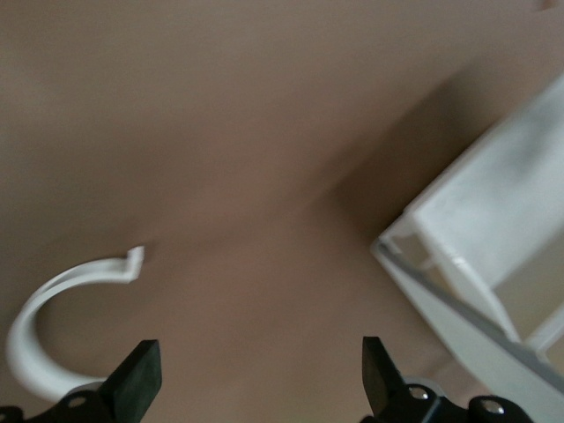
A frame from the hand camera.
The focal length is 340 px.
how should u move the fingers to reach the white curved plastic strip at [49, 381] (side, height, depth)
A: left 23.7 centimeters, up 12.8 centimeters, forward 18.0 centimeters B: right 23.7 centimeters, up 12.8 centimeters, forward 18.0 centimeters C: right 23.7 centimeters, down 12.8 centimeters, forward 18.0 centimeters D: left 23.7 centimeters, down 12.8 centimeters, forward 18.0 centimeters
-> D
